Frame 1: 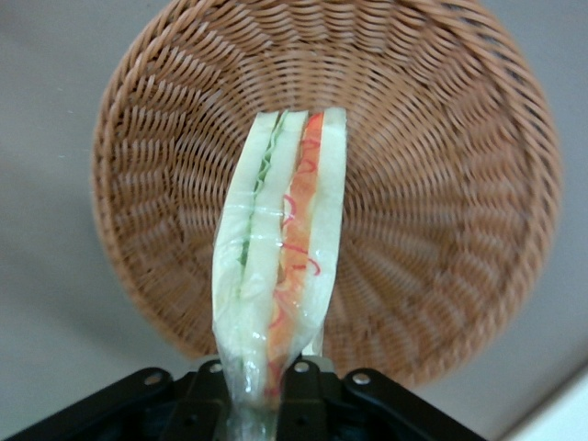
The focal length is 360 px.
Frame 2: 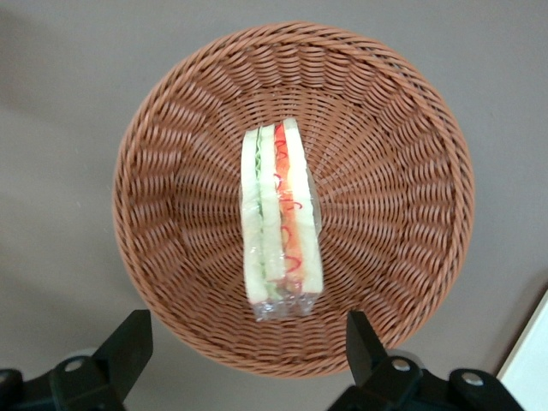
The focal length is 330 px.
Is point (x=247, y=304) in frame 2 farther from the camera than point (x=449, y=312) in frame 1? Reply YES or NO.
YES.
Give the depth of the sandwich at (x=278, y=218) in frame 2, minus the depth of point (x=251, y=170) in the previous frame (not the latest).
2.4 inches.
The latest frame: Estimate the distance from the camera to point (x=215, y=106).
11.5 inches.
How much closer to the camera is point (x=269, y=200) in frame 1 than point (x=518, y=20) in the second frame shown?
5.5 inches.
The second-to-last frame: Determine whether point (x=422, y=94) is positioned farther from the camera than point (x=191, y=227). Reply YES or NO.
NO.
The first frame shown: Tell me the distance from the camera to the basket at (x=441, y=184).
9.7 inches.
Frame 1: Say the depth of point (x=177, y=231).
11.3 inches.
